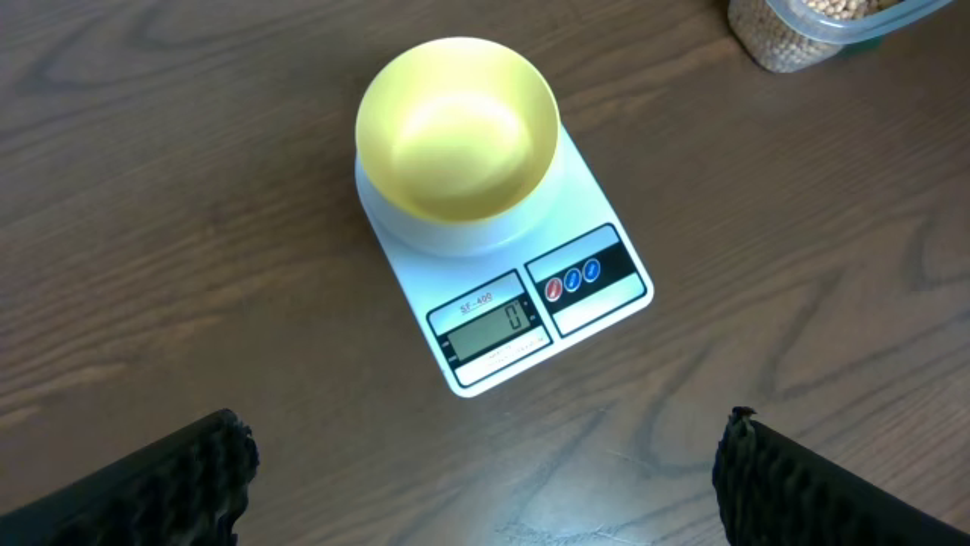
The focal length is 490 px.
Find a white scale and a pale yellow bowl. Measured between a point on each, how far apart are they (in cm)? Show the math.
White scale: at (510, 304), depth ≈ 32.6 cm
Pale yellow bowl: at (459, 112), depth ≈ 33.0 cm
Difference in the image plane ≈ 13.2 cm
Depth difference = 33.0 - 32.6 = 0.4 cm
Distance = √(difference in the image plane² + depth difference²) = √(13.2² + 0.4²) = 13.2 cm
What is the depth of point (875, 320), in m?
0.340
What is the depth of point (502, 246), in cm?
31.9
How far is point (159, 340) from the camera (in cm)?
34.1
